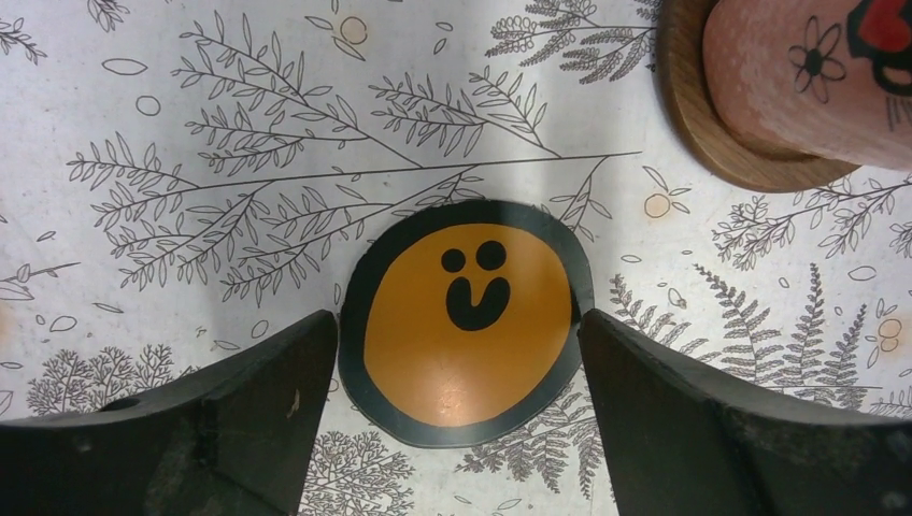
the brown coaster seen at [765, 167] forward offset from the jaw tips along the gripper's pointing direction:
34mm
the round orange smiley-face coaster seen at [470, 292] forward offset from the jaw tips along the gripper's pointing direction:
8mm
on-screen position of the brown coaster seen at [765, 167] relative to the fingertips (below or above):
Above
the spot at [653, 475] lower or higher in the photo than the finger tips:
Lower
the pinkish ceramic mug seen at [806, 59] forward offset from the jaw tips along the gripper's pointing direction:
8mm
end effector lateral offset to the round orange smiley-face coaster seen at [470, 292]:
Right 4mm
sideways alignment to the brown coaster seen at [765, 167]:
Right 96mm
